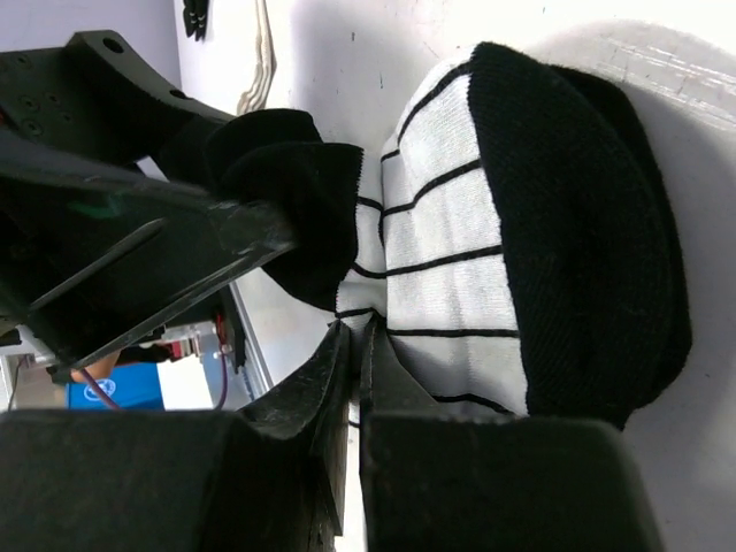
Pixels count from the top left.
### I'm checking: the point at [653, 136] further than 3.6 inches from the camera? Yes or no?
No.

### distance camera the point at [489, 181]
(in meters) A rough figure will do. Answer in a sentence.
In camera coordinates, the point at [489, 181] has a depth of 0.08 meters.

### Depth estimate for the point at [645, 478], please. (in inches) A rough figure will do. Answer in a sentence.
The depth of the point at [645, 478] is 3 inches.

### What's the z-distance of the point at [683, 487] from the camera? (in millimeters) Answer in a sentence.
The depth of the point at [683, 487] is 75 millimeters.

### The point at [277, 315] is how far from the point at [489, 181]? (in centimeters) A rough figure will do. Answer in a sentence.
The point at [277, 315] lies at a distance from the point at [489, 181] of about 26 centimeters.

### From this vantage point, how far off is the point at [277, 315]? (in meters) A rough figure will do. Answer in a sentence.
From where the picture was taken, the point at [277, 315] is about 0.32 meters away.

